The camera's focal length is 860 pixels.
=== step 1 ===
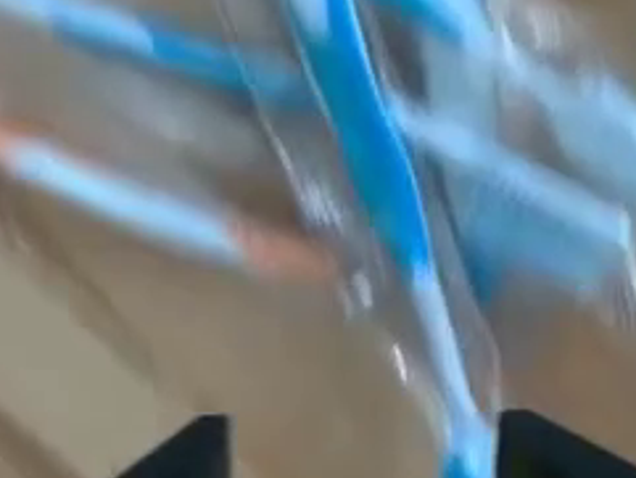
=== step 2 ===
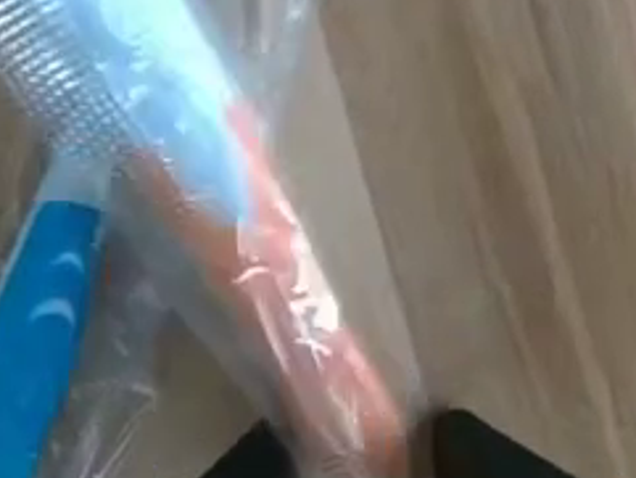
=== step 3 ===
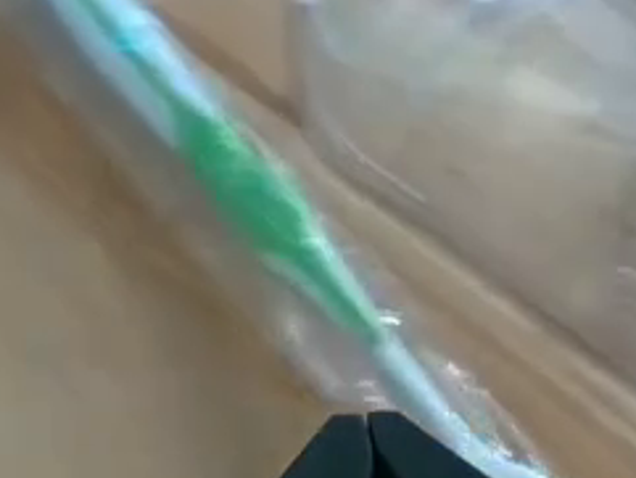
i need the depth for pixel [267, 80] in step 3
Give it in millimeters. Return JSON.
{"result_mm": 177}

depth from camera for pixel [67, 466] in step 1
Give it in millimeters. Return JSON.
{"result_mm": 224}

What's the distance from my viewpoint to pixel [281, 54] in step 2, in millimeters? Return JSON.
{"result_mm": 84}

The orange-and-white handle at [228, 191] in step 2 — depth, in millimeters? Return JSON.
{"result_mm": 86}

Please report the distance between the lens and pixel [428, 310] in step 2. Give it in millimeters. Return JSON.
{"result_mm": 91}

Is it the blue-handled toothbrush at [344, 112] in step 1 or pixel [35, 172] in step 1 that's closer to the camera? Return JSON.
{"result": "blue-handled toothbrush at [344, 112] in step 1"}

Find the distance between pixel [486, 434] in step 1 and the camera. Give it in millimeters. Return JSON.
{"result_mm": 185}

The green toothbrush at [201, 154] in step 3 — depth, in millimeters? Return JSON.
{"result_mm": 156}

